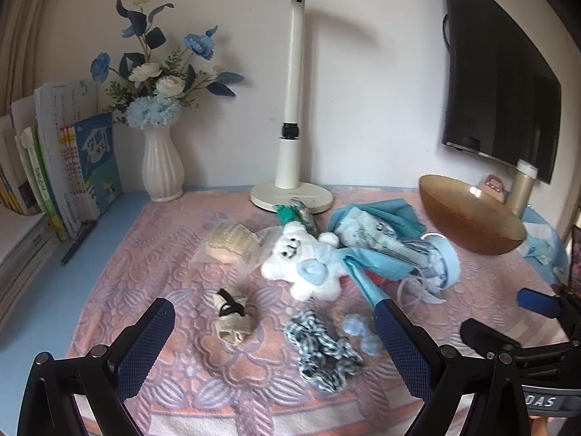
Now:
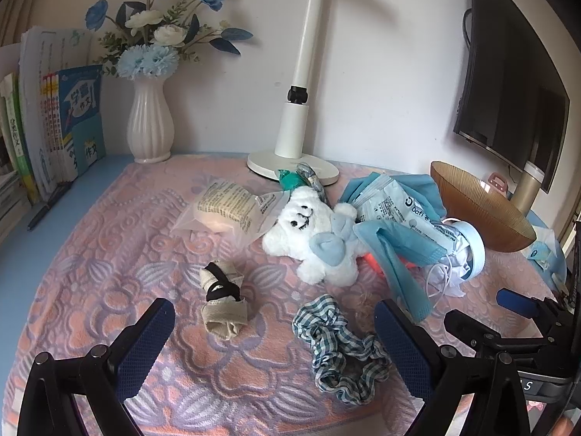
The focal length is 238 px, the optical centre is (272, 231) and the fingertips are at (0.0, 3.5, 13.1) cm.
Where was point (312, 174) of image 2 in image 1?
[303, 207]
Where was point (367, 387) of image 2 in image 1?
[339, 378]
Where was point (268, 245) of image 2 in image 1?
[265, 272]
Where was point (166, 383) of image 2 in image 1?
[190, 377]
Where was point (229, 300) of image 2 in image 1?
[235, 315]
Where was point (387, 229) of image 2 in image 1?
[353, 255]
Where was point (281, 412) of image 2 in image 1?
[274, 397]
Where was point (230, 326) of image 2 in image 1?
[236, 334]
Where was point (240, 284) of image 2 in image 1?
[244, 303]
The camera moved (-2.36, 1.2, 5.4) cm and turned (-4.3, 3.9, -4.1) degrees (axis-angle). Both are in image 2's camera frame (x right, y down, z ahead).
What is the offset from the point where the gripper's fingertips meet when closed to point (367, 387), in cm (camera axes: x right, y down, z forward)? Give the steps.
Match in image 1: (339, 378)
Lens distortion: too large to triangulate
Depth ≈ 11.5 cm
Right of the camera ≈ 5.9 cm
Down from the camera ≈ 9.7 cm
Offset = (right, down, depth) − fingertips = (5.9, 9.7, 11.5) − (0.0, 3.5, 13.1) = (5.9, 6.2, -1.6) cm
If I closed now, would that point be between the fingertips? no
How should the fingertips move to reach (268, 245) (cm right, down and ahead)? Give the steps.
Match in image 1: (265, 272)
Lens distortion: small
With the camera's turn undone = (265, 272) rotated by (4.3, -3.9, 4.1) degrees = (247, 253)
Parallax in x = 247 − 268 = -21 px
Pixels from centre = 247 − 272 = -25 px
Depth = (focal length × move right − pixels from centre × move ahead) / parallax = (238 × (-2.36) − (-25) × 5.4) / (-21) = (-561.68 − (-135)) / (-21) = -426.68 / (-21) = 20.3 cm
Right of the camera = (x − centre x) × depth / focal length = (268 − 272) × 20.3 / 238 = -0.3 cm
Down from the camera = (y − centre y) × depth / focal length = (245 − 231) × 20.3 / 238 = 1.2 cm
Offset = (right, down, depth) − fingertips = (-0.3, 1.2, 20.3) − (0.0, 3.5, 13.1) = (-0.3, -2.3, 7.2) cm
If I closed now, would that point be between the fingertips? no
